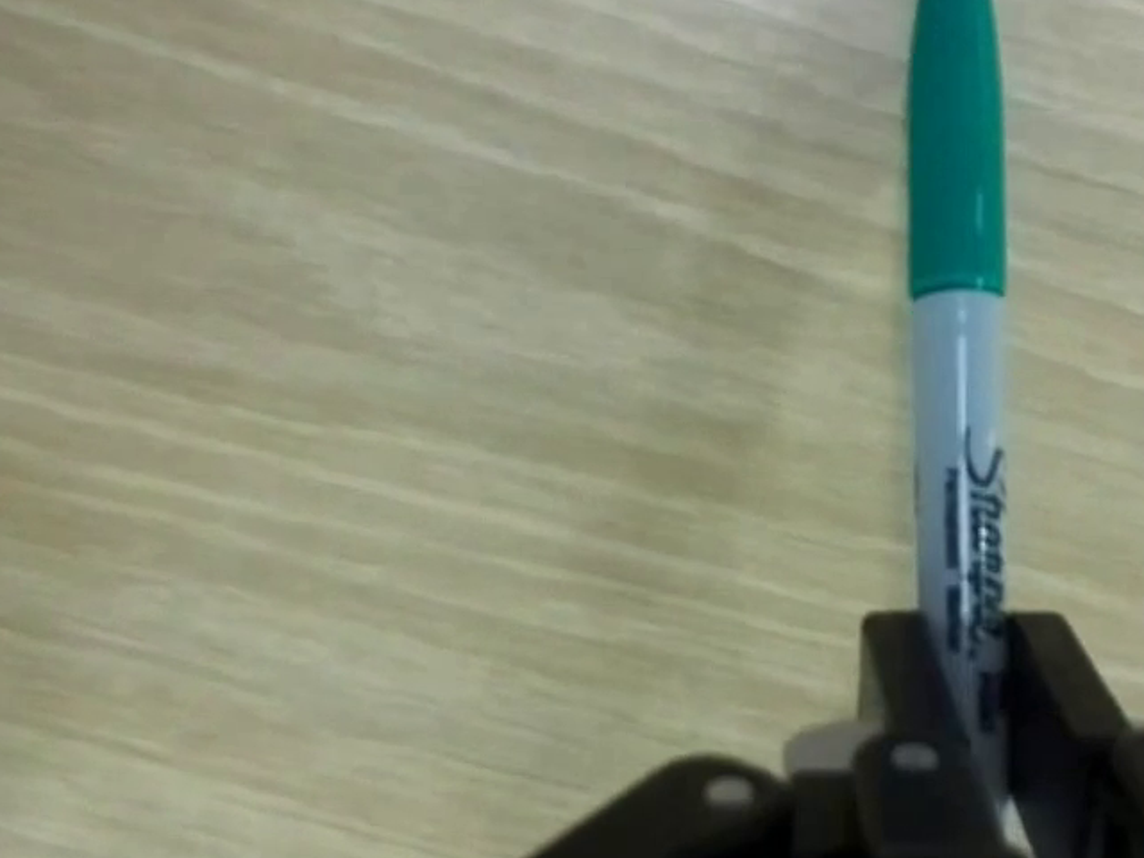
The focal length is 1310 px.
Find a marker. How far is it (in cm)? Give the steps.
Pixel: (955, 136)
Edge pixels: (913, 363), (1002, 362)
Span in the image = √((1002 − 913)² + (363 − 362)²) = 89 px
Physical span ≈ 1.1 cm
Depth = focal length × physical span ÷ span in the image = 1310 × 1.1 ÷ 89 = 16.2 cm
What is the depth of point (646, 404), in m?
0.202
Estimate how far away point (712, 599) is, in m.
0.209
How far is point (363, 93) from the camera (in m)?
0.193
